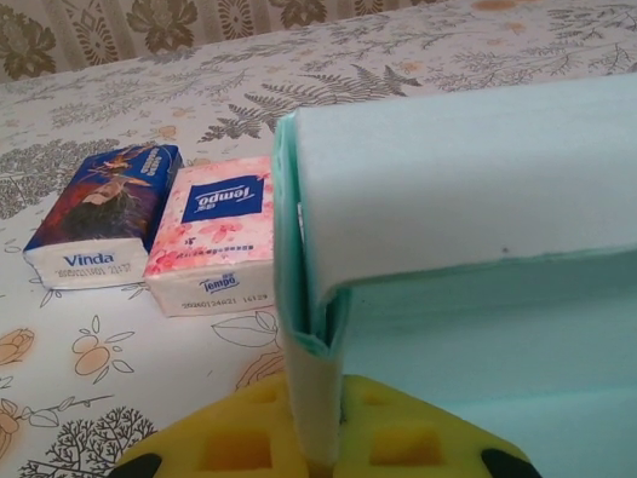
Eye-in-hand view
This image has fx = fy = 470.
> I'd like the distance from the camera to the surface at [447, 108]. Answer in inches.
The camera sees the surface at [447, 108] at a depth of 2.7 in.
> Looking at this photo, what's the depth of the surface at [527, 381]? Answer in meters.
The range from the camera to the surface at [527, 381] is 0.129 m.
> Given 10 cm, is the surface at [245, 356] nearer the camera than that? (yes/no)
No.
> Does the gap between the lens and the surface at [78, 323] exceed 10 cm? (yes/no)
Yes.
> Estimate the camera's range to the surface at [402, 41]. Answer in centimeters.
The surface at [402, 41] appears at a camera distance of 39.5 cm.
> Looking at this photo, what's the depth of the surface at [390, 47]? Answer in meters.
The surface at [390, 47] appears at a camera distance of 0.388 m.
